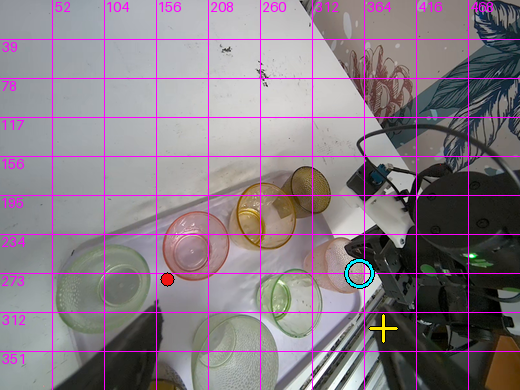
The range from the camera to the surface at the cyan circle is 33cm.
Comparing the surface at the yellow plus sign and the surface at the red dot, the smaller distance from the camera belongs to the surface at the yellow plus sign.
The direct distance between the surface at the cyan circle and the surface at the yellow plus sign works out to 27cm.
